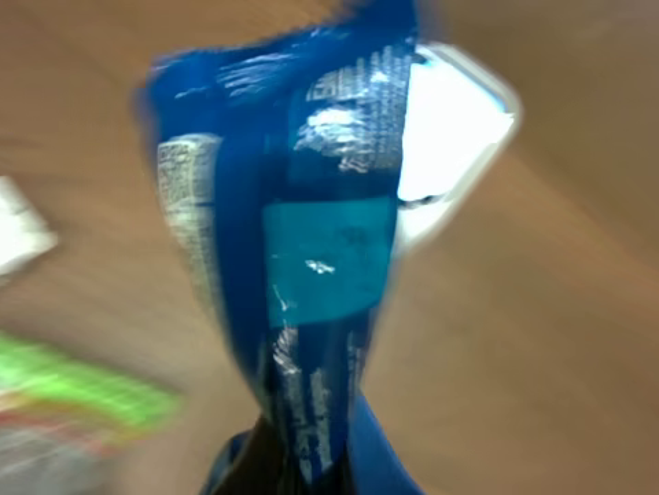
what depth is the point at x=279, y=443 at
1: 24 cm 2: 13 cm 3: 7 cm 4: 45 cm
3
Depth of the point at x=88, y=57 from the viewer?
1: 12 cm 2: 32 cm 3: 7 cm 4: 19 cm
2
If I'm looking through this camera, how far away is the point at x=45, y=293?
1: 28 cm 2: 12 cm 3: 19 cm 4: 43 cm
1
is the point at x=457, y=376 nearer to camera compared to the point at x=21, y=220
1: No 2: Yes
1
